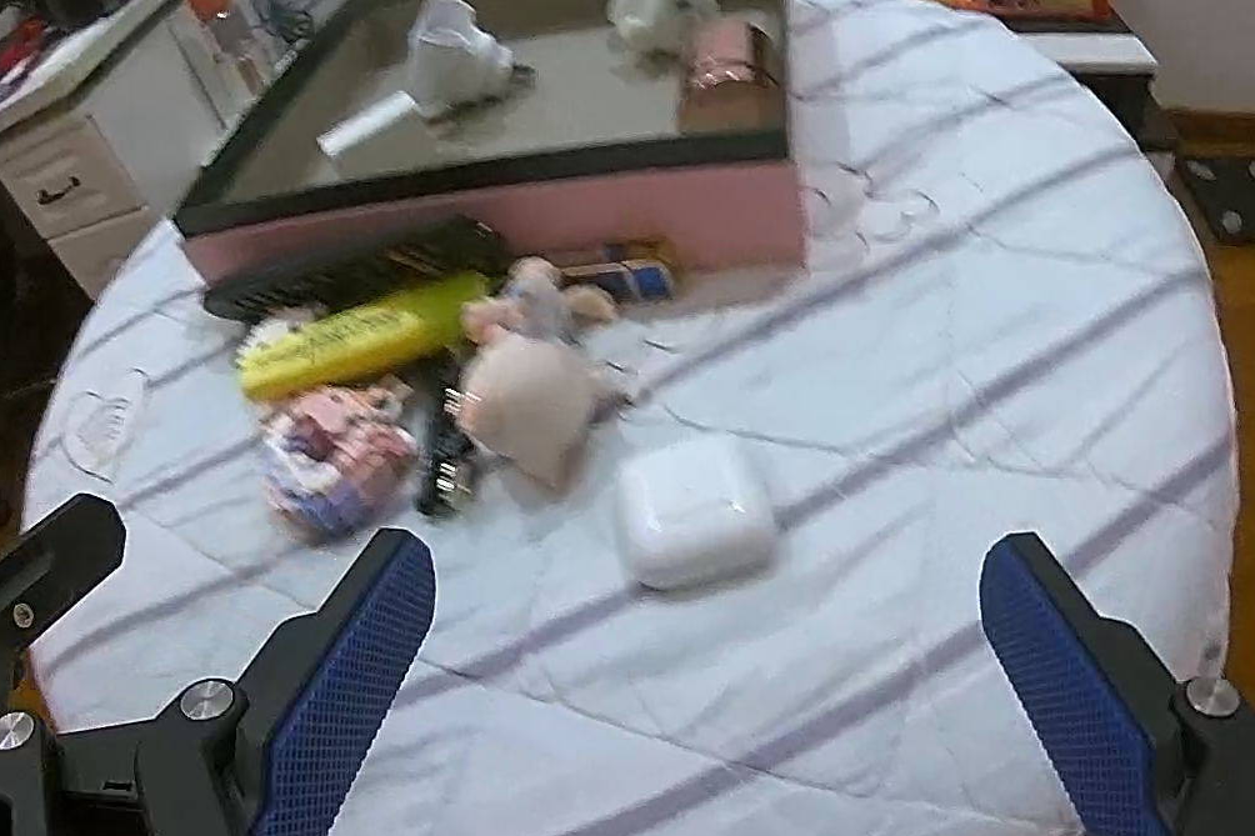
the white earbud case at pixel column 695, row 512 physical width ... 43 mm
